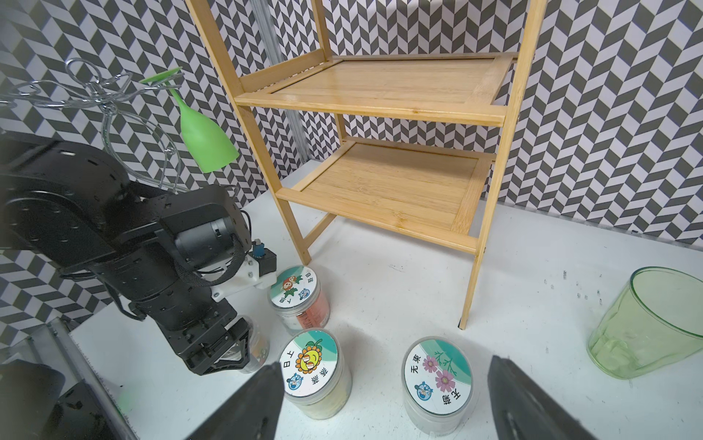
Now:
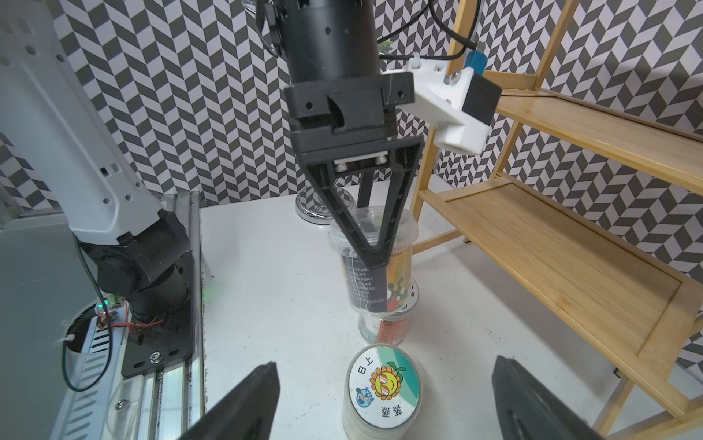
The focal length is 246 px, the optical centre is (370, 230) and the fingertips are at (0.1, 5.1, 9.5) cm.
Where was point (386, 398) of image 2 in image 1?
[313, 369]
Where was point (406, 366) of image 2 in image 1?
[322, 336]
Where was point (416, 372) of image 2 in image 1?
[331, 335]
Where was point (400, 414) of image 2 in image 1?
[326, 373]
